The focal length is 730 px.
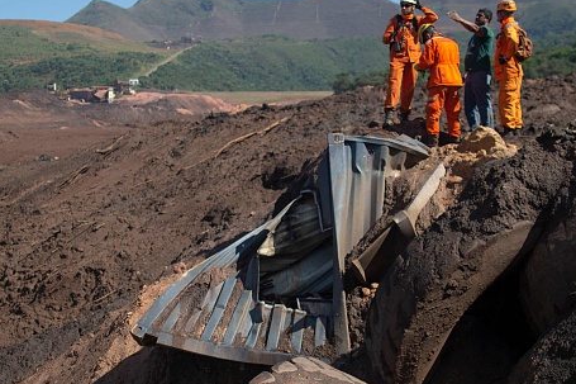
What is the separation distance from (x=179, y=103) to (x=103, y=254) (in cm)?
3473

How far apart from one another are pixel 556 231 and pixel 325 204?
225cm

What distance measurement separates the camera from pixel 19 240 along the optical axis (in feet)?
39.1

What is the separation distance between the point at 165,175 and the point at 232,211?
399 cm

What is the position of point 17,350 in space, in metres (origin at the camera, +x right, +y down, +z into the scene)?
(-3.05, 1.78, 8.08)

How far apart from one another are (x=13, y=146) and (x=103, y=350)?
19794 mm

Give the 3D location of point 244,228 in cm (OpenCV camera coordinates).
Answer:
(-50, 43, 848)

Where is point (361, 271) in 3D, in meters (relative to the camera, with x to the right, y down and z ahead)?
(0.56, 0.61, 5.55)

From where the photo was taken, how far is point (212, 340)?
553cm

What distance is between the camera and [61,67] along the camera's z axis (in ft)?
188

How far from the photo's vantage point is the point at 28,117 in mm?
37178

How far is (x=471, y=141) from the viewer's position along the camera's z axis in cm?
642

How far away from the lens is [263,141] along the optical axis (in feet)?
41.8

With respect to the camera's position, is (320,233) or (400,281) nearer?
(400,281)

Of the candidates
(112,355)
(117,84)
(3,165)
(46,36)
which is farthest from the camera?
(46,36)

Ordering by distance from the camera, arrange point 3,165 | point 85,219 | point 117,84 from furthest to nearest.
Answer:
point 117,84, point 3,165, point 85,219

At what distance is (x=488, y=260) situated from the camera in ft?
14.4

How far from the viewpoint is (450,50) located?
27.2ft

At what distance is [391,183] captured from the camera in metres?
6.28

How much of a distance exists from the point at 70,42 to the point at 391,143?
3000 inches

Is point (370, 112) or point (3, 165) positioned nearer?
point (370, 112)

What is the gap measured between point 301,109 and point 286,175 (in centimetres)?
474

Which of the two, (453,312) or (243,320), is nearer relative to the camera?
(453,312)
